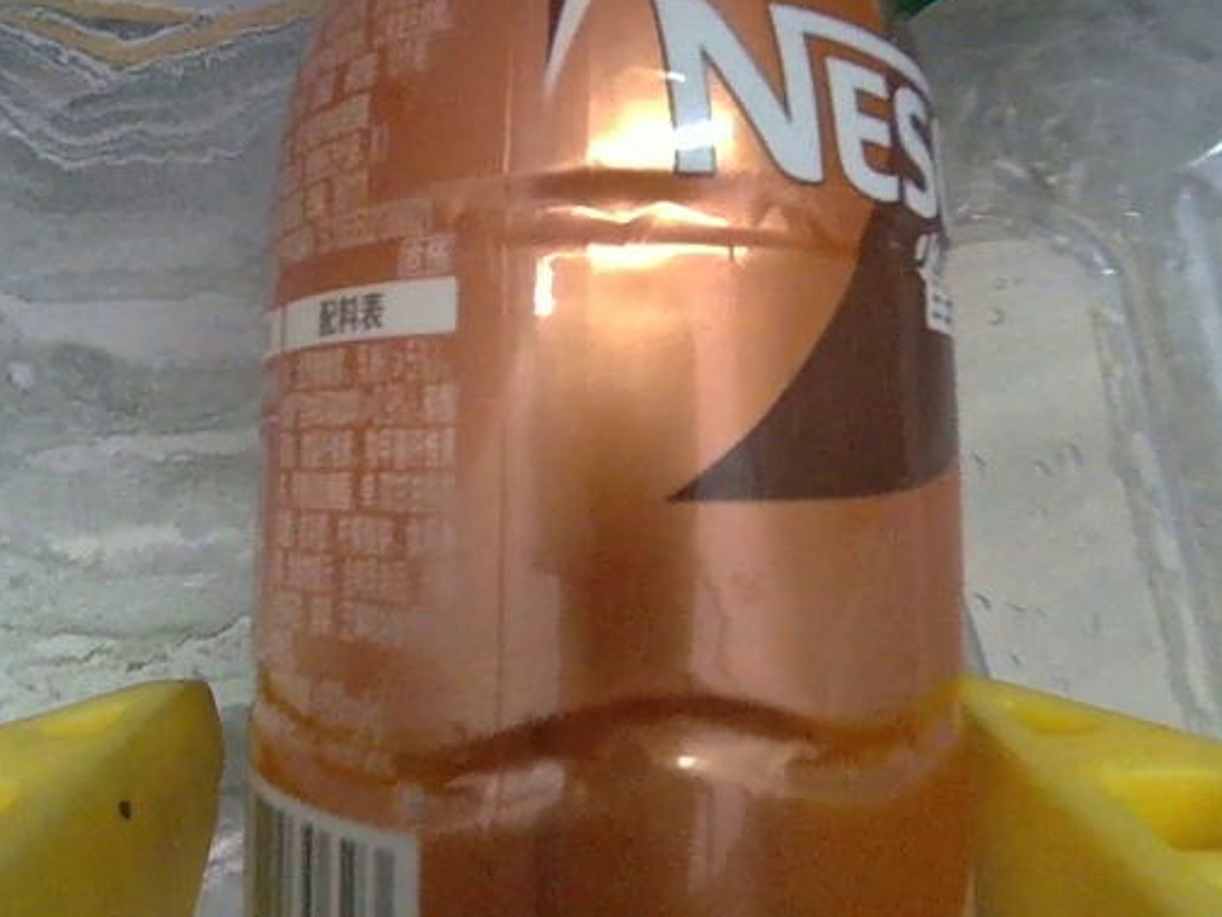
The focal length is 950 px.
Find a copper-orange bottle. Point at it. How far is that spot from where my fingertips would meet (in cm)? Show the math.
Where the fingertips would meet: pixel (557, 731), depth ≈ 9.3 cm
Copper-orange bottle: pixel (611, 589), depth ≈ 5.7 cm
Forward = object depth - fingertip depth = 5.7 - 9.3 = -3.6 cm
Right of the fingertips ≈ 0.3 cm
Down from the fingertips ≈ -2.2 cm
Total distance = √(forward² + right² + down²) = √((-3.6)² + 0.3² + (-2.2)²) = 4.2 cm
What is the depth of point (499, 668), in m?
0.057
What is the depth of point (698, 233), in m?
0.060
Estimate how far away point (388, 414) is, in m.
0.062
